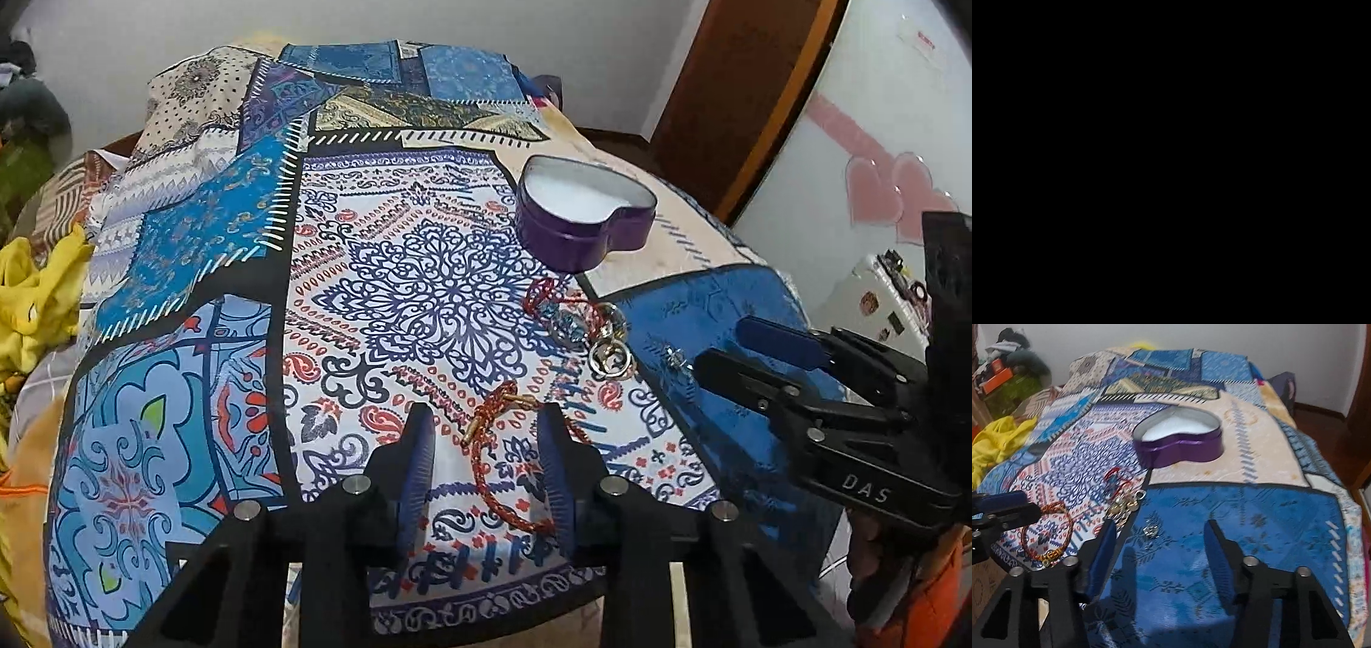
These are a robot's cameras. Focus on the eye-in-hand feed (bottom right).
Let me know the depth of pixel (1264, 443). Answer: 21.1 cm
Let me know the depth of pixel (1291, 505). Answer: 14.3 cm
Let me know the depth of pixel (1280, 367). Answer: 116.3 cm
